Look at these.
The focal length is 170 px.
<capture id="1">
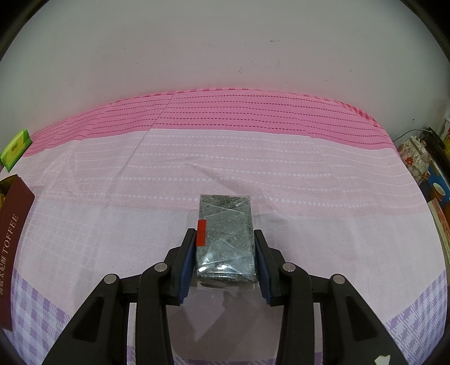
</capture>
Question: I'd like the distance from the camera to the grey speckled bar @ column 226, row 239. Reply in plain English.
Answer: The grey speckled bar @ column 226, row 239 sits about 10.0 centimeters away.

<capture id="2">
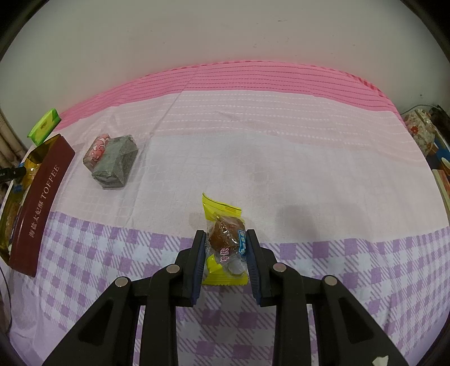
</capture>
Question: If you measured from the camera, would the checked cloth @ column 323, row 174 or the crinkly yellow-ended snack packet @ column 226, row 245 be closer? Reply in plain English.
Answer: The crinkly yellow-ended snack packet is nearer.

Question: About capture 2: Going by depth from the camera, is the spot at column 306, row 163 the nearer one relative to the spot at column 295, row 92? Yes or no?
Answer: Yes

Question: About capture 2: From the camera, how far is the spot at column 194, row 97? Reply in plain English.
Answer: 24.7 centimeters from the camera.

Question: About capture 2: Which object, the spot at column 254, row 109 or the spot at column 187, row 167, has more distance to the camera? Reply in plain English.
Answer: Probably the spot at column 254, row 109.

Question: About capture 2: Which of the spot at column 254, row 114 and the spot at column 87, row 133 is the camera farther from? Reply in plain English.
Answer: The spot at column 87, row 133 lies farther out.

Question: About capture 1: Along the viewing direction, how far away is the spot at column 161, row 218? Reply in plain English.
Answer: It's 13.5 centimeters away.

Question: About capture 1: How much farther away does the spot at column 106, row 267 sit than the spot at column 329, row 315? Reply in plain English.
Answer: 5.5 centimeters.

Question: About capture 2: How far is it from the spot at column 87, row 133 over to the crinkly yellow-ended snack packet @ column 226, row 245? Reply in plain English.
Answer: About 33.5 centimeters, straight-line.

